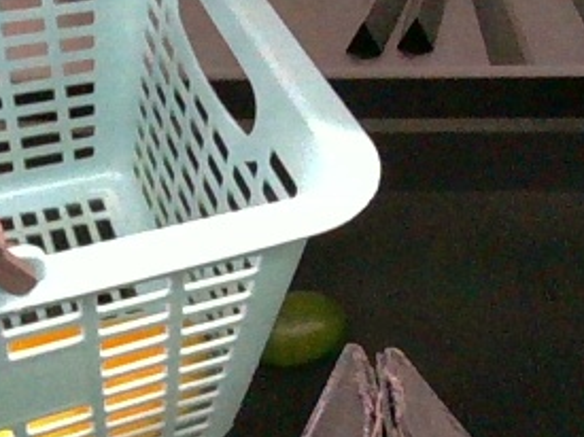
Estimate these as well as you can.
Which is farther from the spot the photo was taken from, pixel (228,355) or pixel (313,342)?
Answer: Comparing pixel (313,342) and pixel (228,355), the more distant object is pixel (313,342).
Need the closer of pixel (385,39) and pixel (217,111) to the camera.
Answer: Looking at pixel (385,39) and pixel (217,111), what sits nearer the lens is pixel (217,111).
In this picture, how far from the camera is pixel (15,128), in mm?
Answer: Looking through the camera, pixel (15,128) is about 495 mm away.
